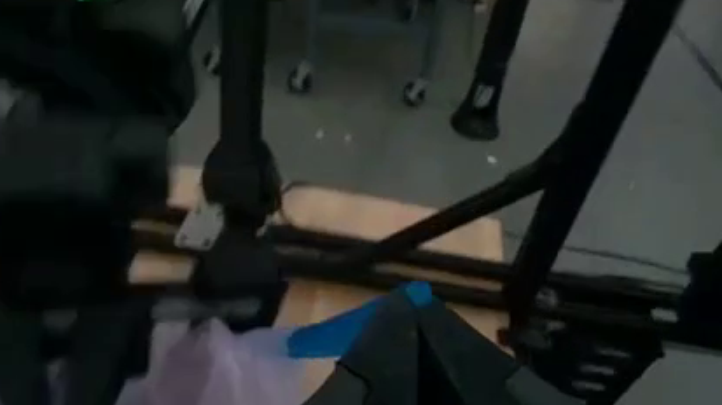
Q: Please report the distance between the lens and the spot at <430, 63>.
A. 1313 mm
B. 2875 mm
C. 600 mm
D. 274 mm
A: B. 2875 mm
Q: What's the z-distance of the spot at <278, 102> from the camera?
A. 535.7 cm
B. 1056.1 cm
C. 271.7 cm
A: C. 271.7 cm
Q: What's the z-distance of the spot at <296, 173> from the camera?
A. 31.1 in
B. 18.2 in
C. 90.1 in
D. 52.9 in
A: C. 90.1 in
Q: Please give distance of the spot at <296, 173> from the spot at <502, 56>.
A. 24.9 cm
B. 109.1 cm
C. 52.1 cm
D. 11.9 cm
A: B. 109.1 cm
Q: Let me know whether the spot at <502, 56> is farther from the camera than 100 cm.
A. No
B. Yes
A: B. Yes
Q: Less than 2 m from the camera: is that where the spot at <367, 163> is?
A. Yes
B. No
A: B. No
